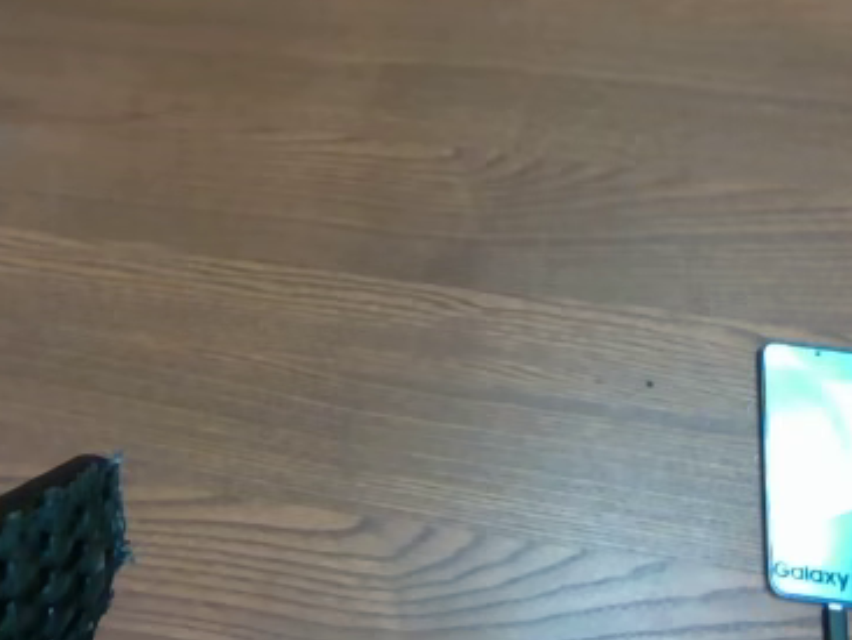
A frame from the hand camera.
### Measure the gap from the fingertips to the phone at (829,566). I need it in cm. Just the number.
43.2

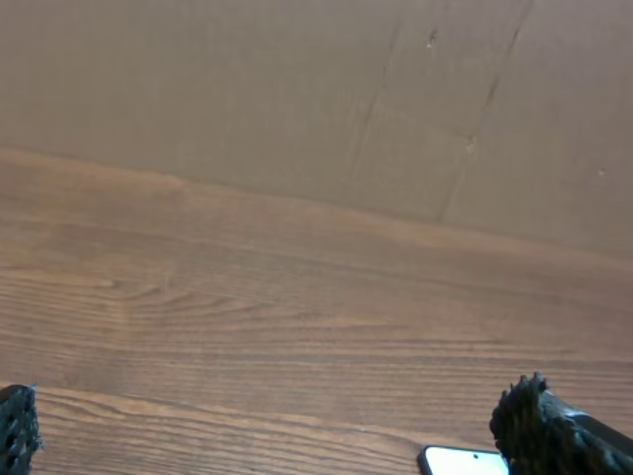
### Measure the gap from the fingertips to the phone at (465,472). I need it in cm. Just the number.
25.6

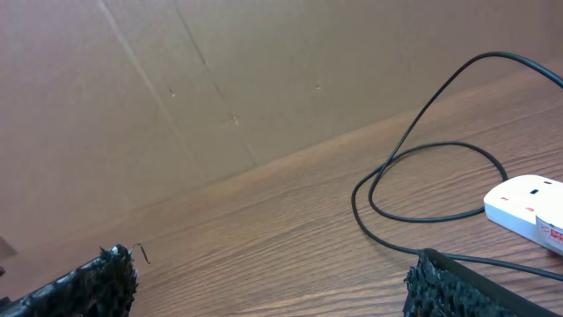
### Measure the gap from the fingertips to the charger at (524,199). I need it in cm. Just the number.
28.9

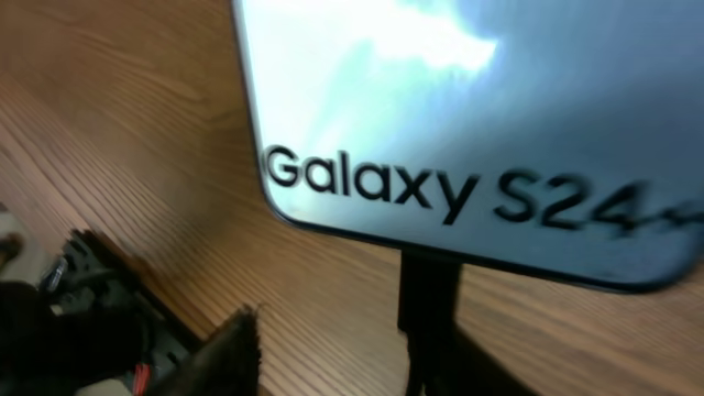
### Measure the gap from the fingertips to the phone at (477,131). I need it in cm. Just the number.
6.4

